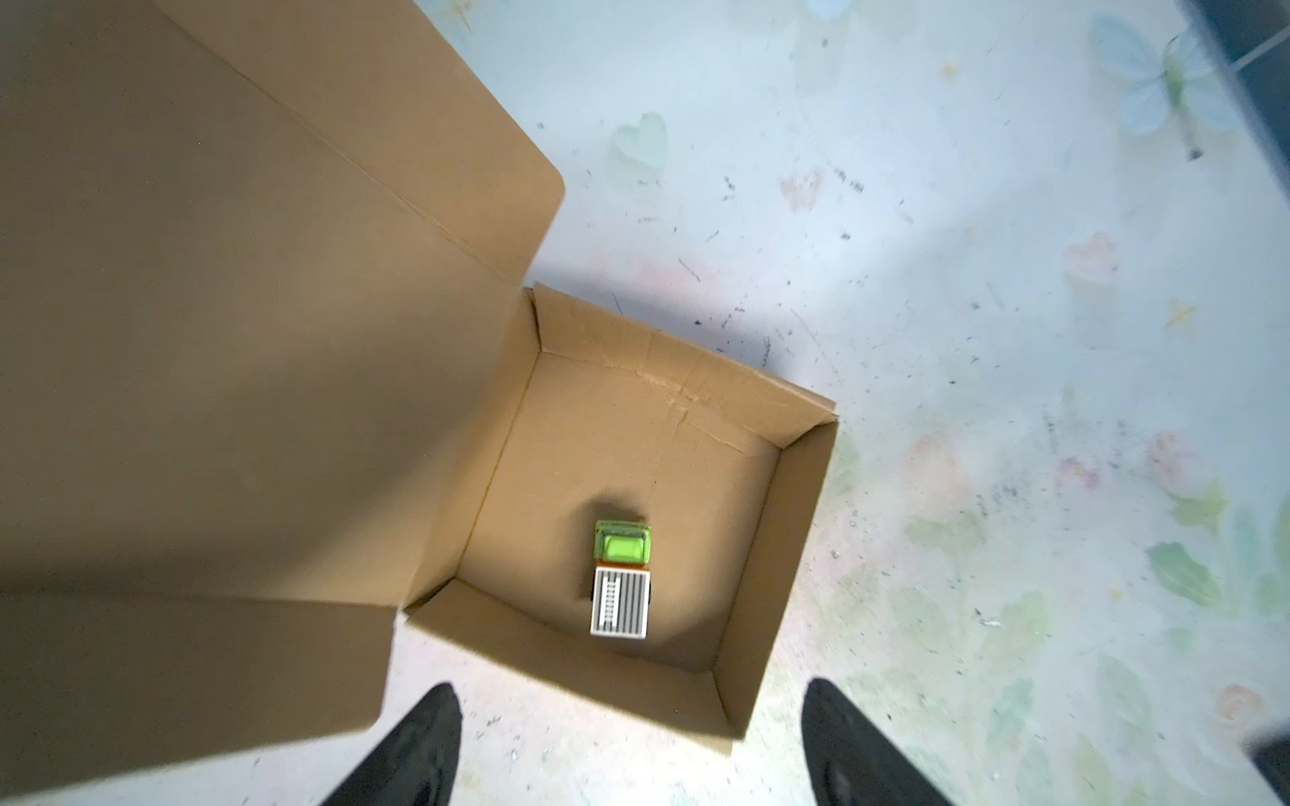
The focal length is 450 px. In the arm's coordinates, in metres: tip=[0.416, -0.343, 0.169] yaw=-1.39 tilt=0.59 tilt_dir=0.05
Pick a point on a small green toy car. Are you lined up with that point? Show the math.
Small green toy car: at (620, 535)
Where the gripper would land: (600, 588)
Offset right in the image ~ 0.010 m
Offset up in the image ~ 0.022 m
Image right, in the arm's axes = (cos(yaw), sin(yaw)) = (cos(-1.39), sin(-1.39)) = (0.180, -0.984)
Image up, in the arm's axes = (-sin(yaw), cos(yaw)) = (0.984, 0.180)
Move = offset right * image right + offset up * image up = 0.010 * (0.180, -0.984) + 0.022 * (0.984, 0.180) = (0.023, -0.006) m
Goal = tip + move = (0.416, -0.343) + (0.023, -0.006) = (0.439, -0.349) m
Distance to move = sqrt(0.023**2 + (-0.006)**2) = 0.024 m
Lined up (within 0.02 m)? 0.024 >= 0.02, so no
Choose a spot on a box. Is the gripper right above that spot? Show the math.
Box: at (320, 432)
Where the gripper would land: (600, 588)
Offset right in the image ~ -0.100 m
Offset up in the image ~ 0.062 m
Image right, in the arm's axes = (cos(yaw), sin(yaw)) = (cos(-1.39), sin(-1.39)) = (0.180, -0.984)
Image up, in the arm's axes = (-sin(yaw), cos(yaw)) = (0.984, 0.180)
Move = offset right * image right + offset up * image up = -0.100 * (0.180, -0.984) + 0.062 * (0.984, 0.180) = (0.043, 0.110) m
Goal = tip + move = (0.416, -0.343) + (0.043, 0.110) = (0.459, -0.233) m
Distance to move = sqrt(0.043**2 + 0.110**2) = 0.118 m
Lined up (within 0.02 m)? 0.118 >= 0.02, so no
